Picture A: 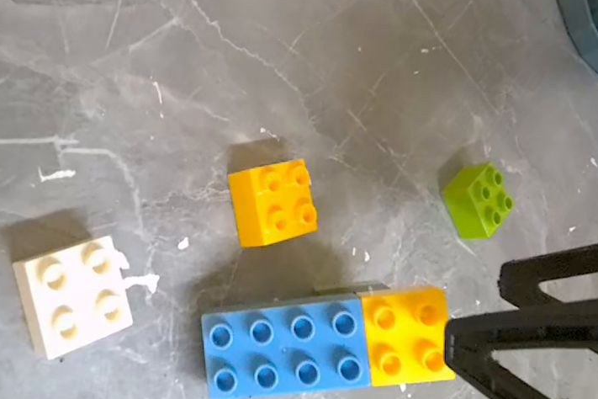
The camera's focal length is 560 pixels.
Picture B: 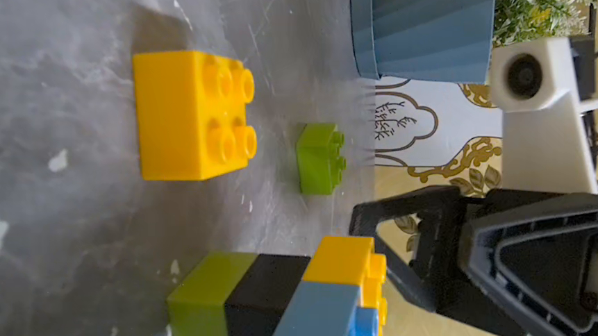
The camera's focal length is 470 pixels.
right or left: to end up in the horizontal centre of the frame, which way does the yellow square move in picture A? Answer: left
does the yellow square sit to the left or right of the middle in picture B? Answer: left
